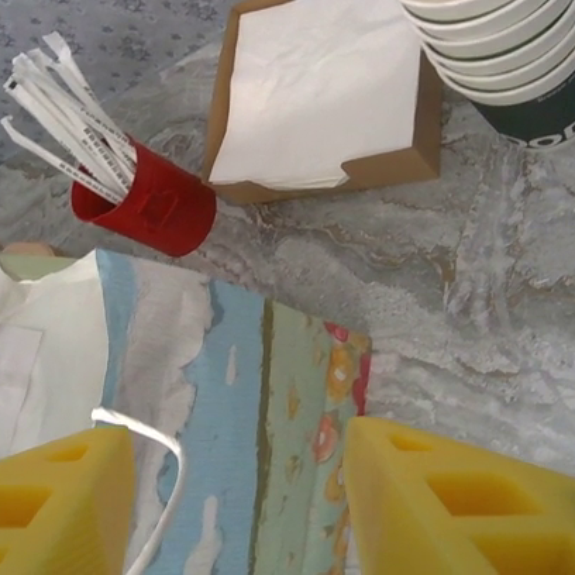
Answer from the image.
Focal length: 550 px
> If this photo were flipped top-to-bottom, on which side of centre would the napkin box @ column 409, row 165 be: right or left?
right
> Was the camera aimed too far right to have the red cup @ column 168, row 209 centred?
yes
